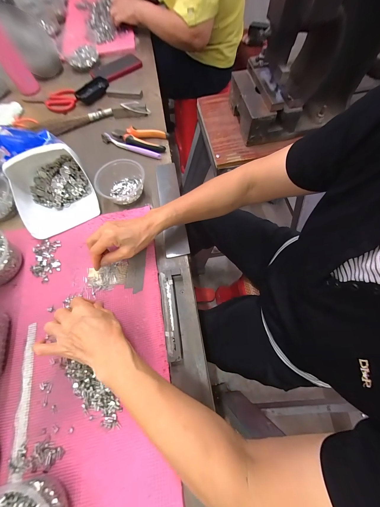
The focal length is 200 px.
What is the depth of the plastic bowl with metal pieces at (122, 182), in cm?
44.2
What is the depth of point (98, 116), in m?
0.553
